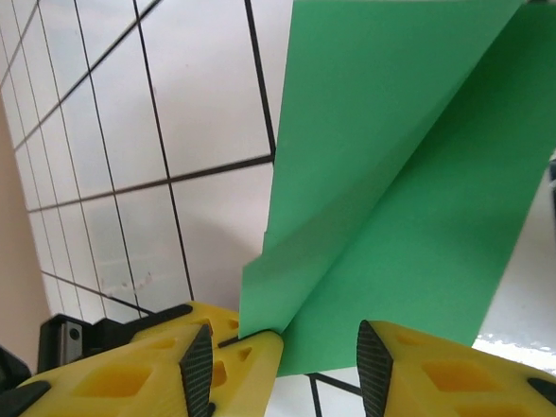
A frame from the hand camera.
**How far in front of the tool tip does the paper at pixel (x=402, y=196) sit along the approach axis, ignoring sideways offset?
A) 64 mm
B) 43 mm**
B

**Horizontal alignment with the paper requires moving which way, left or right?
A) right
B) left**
A

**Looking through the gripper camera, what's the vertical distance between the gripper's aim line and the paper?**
Up 20 mm.

